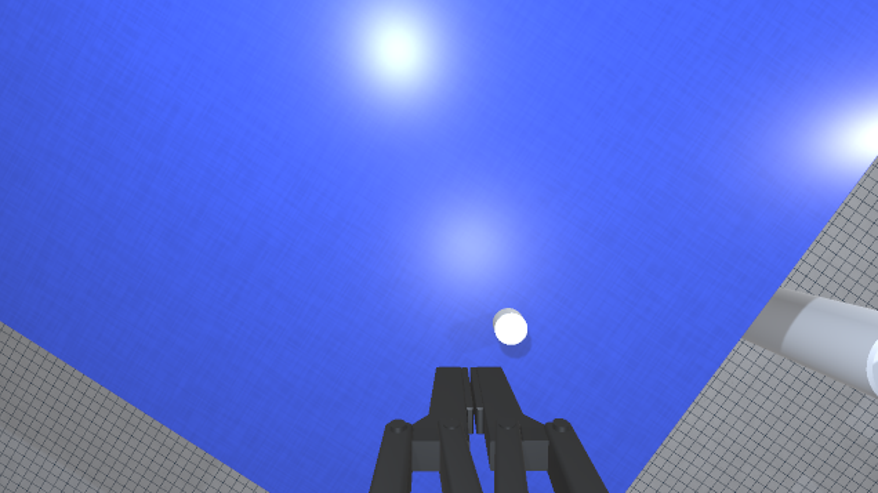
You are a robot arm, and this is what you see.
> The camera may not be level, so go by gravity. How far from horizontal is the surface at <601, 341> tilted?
0°
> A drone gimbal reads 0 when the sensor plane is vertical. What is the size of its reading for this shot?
85°
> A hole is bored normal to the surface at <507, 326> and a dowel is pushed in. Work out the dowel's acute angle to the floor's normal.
0°
